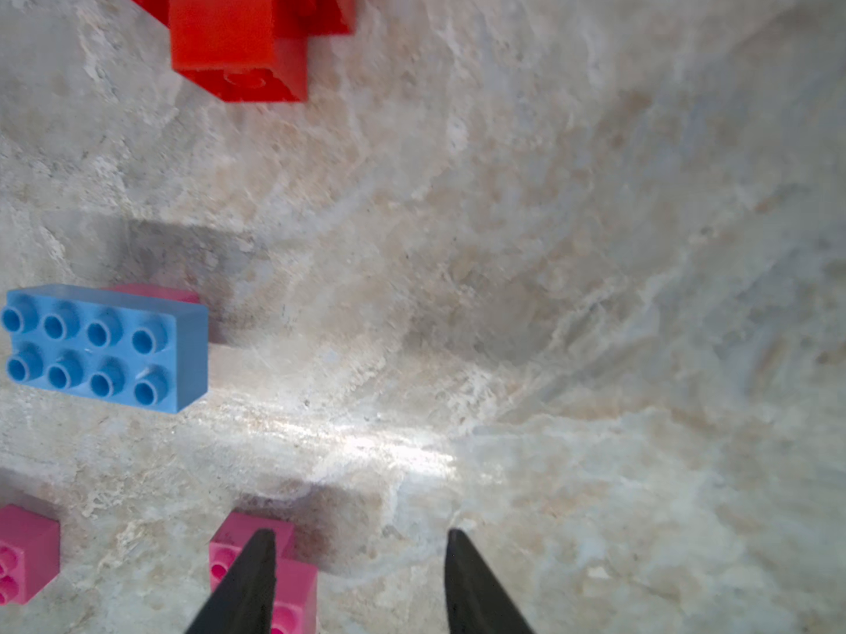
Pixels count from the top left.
Centering the tool tip on the red stepped lego assembly at pixel 241,25 calls for a sideways translation of 36 millimetres to the left.
In the left-right direction, the blue brick is displaced from the claw by 86 millimetres to the left.
The camera is separated from the red stepped lego assembly at pixel 241,25 by 109 millimetres.
For pointing at the blue brick, the required shift in the wrist image is up.
Pointing the TCP at the red stepped lego assembly at pixel 241,25 means moving it in the image up.
The fingertips would come level with the blue brick after a forward move of 47 millimetres.
